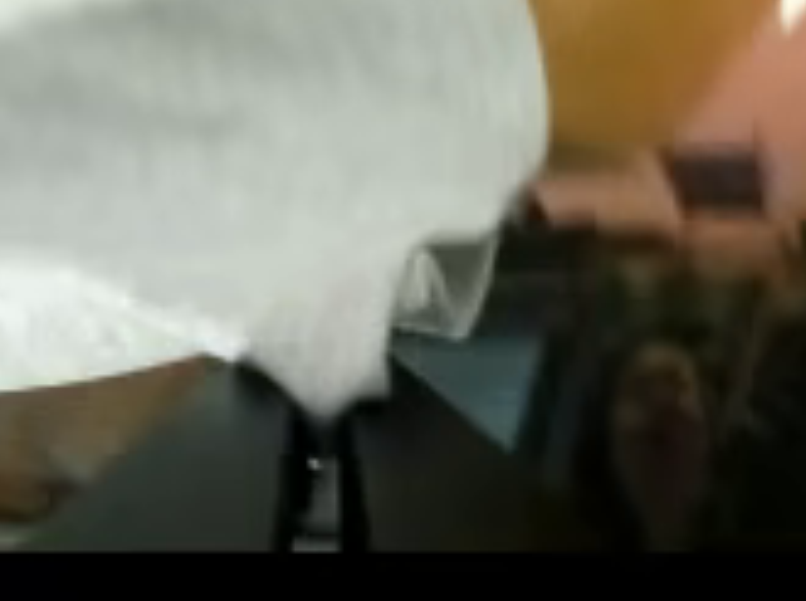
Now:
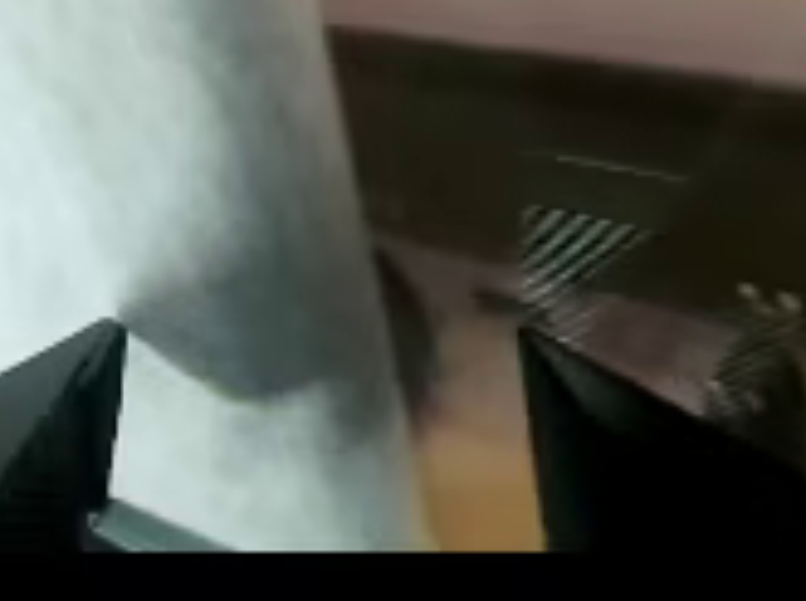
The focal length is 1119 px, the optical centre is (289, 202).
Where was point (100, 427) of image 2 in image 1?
on the gripper
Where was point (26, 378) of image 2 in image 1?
on the gripper
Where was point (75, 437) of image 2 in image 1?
on the gripper
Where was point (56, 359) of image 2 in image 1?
on the gripper
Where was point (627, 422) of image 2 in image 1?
on the gripper
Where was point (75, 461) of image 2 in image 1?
on the gripper
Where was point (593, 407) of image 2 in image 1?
on the gripper
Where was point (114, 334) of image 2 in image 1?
on the gripper
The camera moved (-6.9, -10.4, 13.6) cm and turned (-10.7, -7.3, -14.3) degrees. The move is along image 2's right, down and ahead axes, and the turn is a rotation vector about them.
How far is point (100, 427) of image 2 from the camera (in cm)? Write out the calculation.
Match in image 1: it moves with the camera, so can't triangulate
Estimated depth ≈ 18.2 cm
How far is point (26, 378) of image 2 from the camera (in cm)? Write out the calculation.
Match in image 1: it moves with the camera, so can't triangulate
Estimated depth ≈ 16.4 cm
